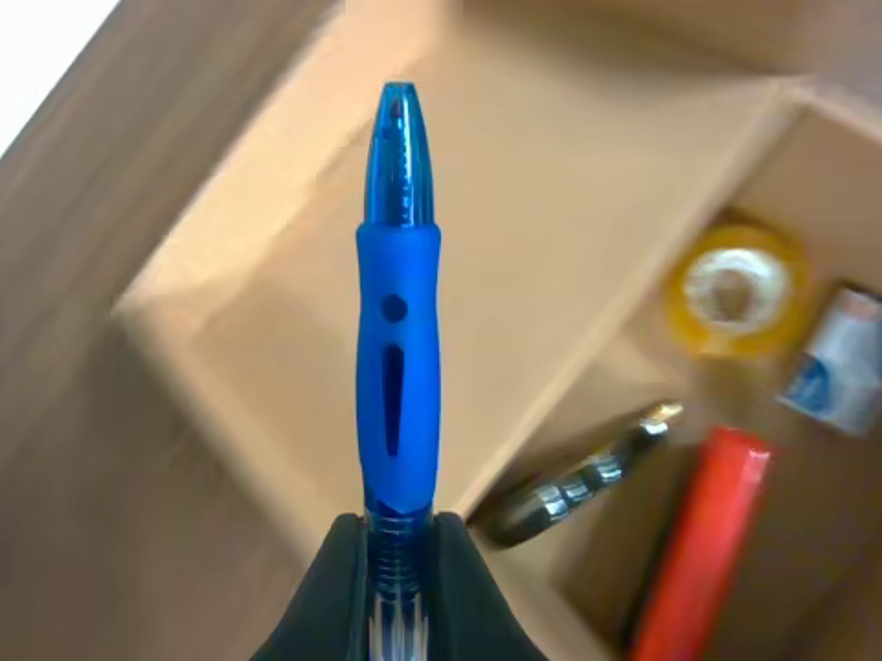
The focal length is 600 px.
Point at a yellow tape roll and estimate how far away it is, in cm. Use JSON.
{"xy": [737, 291], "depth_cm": 26.1}
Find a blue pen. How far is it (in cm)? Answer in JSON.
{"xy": [397, 237], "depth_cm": 7.7}
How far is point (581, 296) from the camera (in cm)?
18.9
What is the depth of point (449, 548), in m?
0.079
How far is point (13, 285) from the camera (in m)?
0.377
